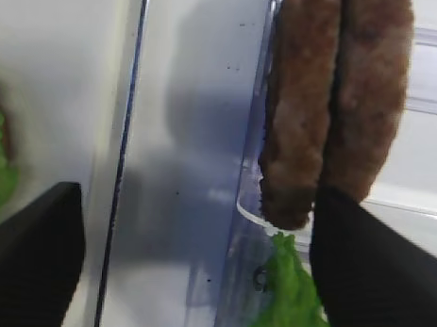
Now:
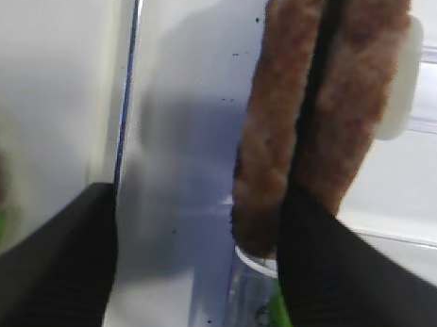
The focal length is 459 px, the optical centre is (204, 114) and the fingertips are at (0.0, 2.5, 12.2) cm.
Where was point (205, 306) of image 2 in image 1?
[206, 267]
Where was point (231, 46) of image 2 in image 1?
[238, 19]
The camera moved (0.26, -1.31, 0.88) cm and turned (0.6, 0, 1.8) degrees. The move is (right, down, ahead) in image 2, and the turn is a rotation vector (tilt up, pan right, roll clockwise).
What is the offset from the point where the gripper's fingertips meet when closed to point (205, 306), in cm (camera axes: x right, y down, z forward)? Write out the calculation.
Match in image 1: (206, 267)
Lens distortion: small
Without the rotation = (206, 267) rotated by (-0.6, 0, -1.8) degrees = (211, 272)
Disparity in y = 272 − 306 = -34 px
Pixels from centre = 272 − 114 = 158 px
Depth = (focal length × move down − pixels from centre × move ahead) / disparity = (459 × (-1.31) − 158 × 0.88) / (-34) = (-601.29 − 139.04) / (-34) = -740.33 / (-34) = 21.8 cm
Right of the camera = (x − centre x) × depth / focal length = (205 − 204) × 21.8 / 459 = 0.0 cm
Down from the camera = (y − centre y) × depth / focal length = (306 − 114) × 21.8 / 459 = 9.1 cm
From the fingertips = (right, down, depth) − fingertips = (0.0, 9.1, 21.8) − (0.0, 2.5, 12.2) = (0.0, 6.6, 9.6) cm
Between the fingers? no
